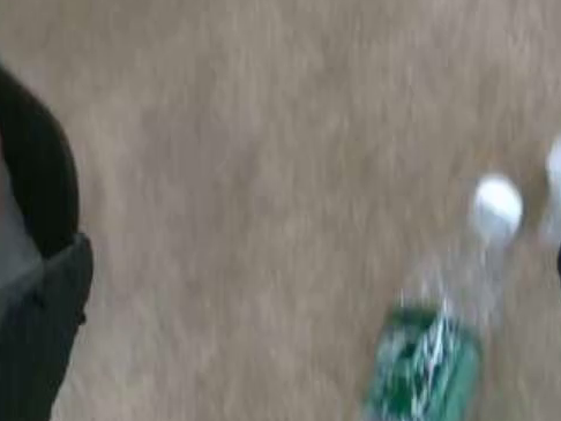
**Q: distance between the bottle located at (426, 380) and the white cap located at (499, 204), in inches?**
The direct distance between the bottle located at (426, 380) and the white cap located at (499, 204) works out to 4.9 inches.

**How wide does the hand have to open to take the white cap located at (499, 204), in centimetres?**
A grasp on the white cap located at (499, 204) requires a jaw opening of about 3.4 centimetres.

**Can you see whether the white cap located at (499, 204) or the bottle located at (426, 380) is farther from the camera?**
In terms of distance to the camera, between the white cap located at (499, 204) and the bottle located at (426, 380) the larger belongs to the white cap.

